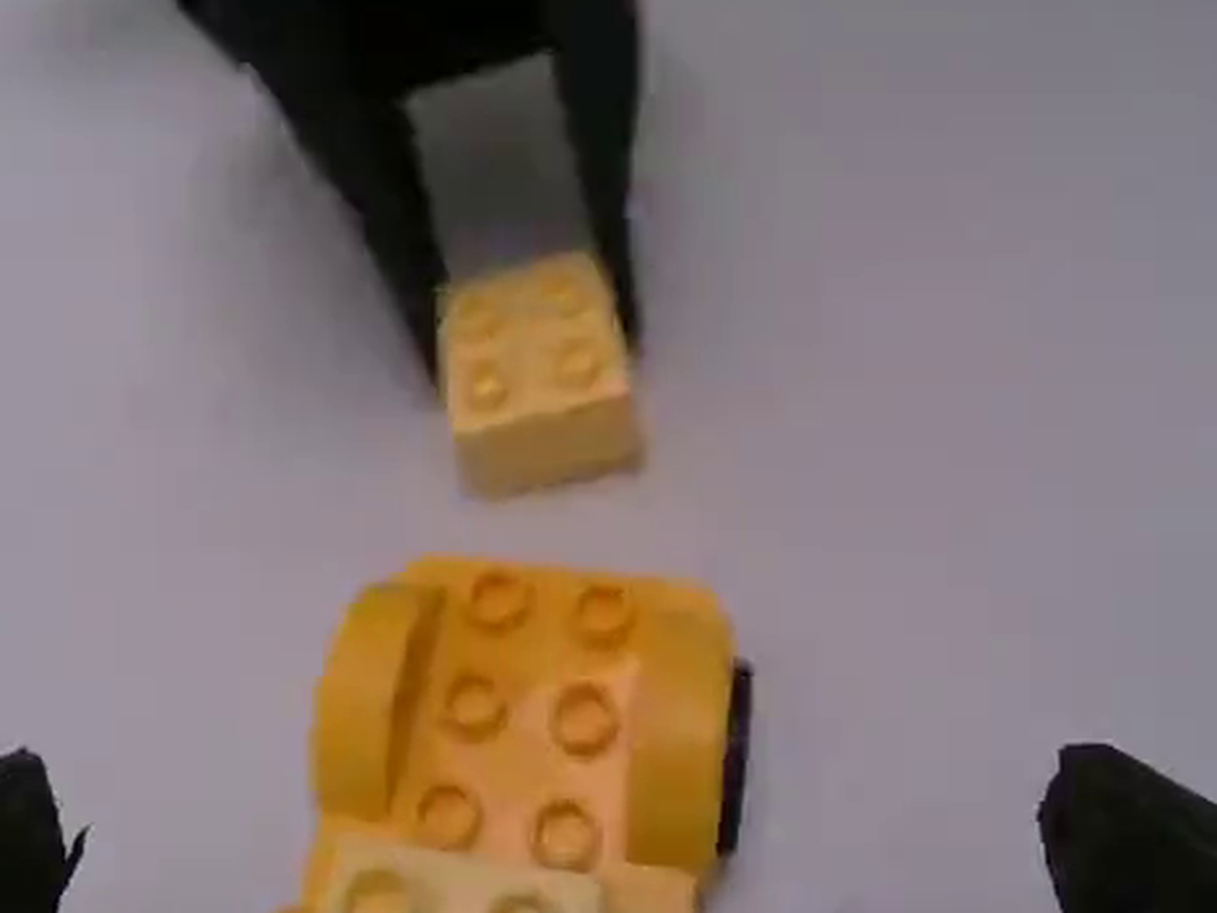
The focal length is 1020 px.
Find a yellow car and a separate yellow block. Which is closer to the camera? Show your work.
Yellow car: at (534, 732), depth ~ 14.2 cm
Separate yellow block: at (534, 355), depth ~ 18.3 cm
Compare the depths: 14.2 < 18.3
Closer to the camera: yellow car
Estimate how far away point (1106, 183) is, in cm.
22.4
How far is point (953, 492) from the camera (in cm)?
18.2
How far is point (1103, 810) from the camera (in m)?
0.085
